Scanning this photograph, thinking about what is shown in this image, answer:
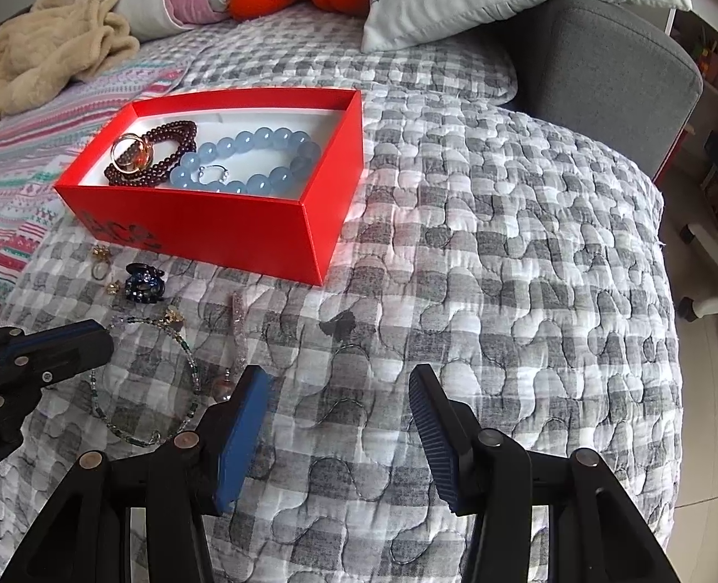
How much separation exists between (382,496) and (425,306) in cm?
8.8

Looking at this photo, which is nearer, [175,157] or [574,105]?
[175,157]

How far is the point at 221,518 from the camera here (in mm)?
110

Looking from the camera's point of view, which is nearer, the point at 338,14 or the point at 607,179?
the point at 607,179

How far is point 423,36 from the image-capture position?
31.9 centimetres

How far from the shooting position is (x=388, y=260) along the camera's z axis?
175mm

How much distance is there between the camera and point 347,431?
131 millimetres

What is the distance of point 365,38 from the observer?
336 mm

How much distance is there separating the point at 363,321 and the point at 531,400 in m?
0.087

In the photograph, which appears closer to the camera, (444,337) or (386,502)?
(386,502)

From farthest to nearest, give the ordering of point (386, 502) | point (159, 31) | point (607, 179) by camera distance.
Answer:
point (159, 31), point (607, 179), point (386, 502)

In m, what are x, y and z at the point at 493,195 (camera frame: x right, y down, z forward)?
(0.085, -0.059, 0.196)

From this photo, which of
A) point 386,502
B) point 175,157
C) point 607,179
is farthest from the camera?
point 607,179

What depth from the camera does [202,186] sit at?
153 millimetres

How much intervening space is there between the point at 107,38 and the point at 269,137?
2.367 feet

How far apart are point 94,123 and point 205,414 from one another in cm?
59.3

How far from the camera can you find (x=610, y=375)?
0.138m

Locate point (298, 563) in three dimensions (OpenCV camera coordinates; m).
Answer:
(-0.022, 0.107, 0.101)

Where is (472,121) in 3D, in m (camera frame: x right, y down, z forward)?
(0.093, -0.136, 0.241)

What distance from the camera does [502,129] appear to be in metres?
0.234

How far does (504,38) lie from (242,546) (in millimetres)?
610

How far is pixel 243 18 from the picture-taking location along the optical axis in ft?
1.758

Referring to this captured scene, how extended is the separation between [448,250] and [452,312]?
0.037 metres
